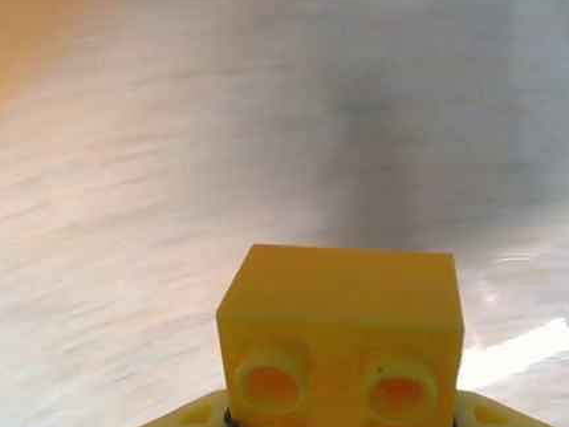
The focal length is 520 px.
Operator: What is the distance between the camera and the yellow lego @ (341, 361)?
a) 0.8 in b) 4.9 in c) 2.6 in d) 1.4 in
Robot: c
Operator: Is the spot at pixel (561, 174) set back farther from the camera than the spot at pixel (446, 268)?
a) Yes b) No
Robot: a
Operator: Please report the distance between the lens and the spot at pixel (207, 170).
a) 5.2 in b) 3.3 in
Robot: a
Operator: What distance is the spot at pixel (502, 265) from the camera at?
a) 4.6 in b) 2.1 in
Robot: a
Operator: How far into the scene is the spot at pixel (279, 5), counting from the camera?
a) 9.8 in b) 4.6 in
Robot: b
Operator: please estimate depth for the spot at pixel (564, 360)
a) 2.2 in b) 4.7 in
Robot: b
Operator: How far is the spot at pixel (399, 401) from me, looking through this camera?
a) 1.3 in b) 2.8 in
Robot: b
